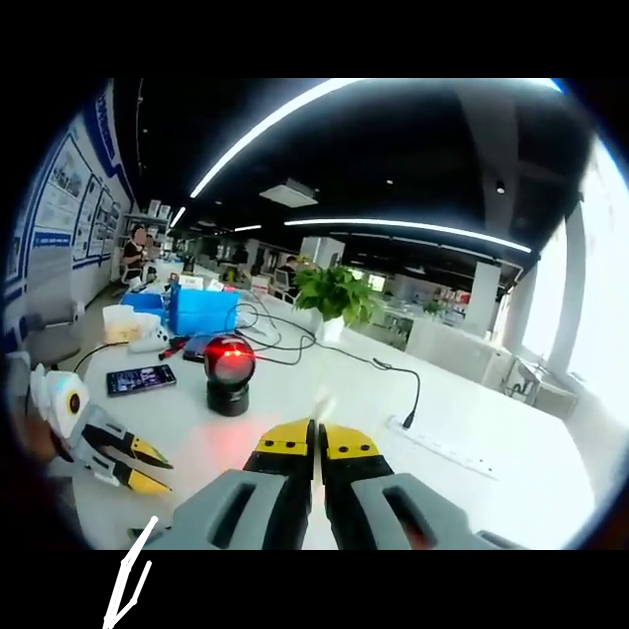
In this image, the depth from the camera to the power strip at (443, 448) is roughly 301 millimetres.
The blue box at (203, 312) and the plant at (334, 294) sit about 470 millimetres from each other.
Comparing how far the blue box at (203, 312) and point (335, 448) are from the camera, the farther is the blue box at (203, 312).
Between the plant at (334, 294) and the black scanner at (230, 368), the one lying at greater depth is the plant.
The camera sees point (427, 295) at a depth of 4712 millimetres.
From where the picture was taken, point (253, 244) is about 5453 millimetres away.
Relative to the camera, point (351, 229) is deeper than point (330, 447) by 4801 millimetres.
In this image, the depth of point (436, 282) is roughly 4541 millimetres.
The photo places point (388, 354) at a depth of 853 millimetres.
